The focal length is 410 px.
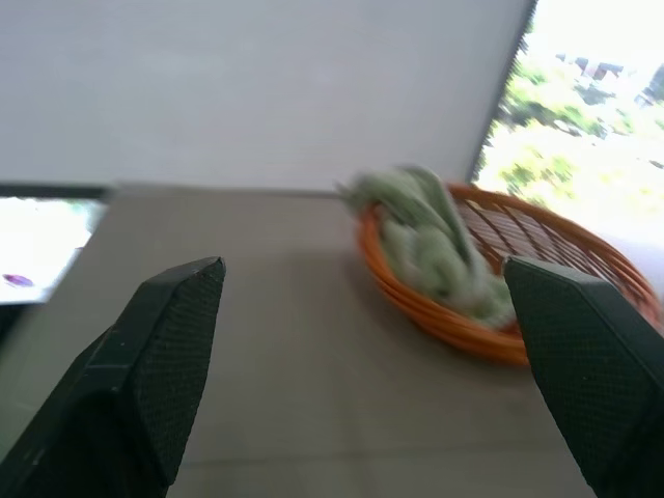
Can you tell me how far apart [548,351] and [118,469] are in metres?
0.08

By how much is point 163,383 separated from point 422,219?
313mm

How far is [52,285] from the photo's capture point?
0.41 m

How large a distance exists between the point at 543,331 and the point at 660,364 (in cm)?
2.5

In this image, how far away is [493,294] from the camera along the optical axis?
1.105 ft

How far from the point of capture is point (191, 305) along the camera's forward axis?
7.9cm

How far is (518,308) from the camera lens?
0.10 metres

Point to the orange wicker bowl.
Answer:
(472,331)

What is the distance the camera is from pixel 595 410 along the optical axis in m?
0.07

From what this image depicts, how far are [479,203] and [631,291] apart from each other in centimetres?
22.7

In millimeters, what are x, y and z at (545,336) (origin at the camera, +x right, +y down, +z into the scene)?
(45, 18, 85)

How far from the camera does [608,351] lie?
0.220 ft

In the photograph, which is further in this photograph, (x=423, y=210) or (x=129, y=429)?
(x=423, y=210)

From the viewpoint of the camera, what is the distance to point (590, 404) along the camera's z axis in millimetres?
70

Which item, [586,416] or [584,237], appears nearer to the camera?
[586,416]

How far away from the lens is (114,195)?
2.072ft

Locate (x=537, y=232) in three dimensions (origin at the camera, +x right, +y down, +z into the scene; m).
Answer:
(0.238, -0.021, 0.471)

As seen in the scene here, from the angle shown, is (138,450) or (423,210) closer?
(138,450)
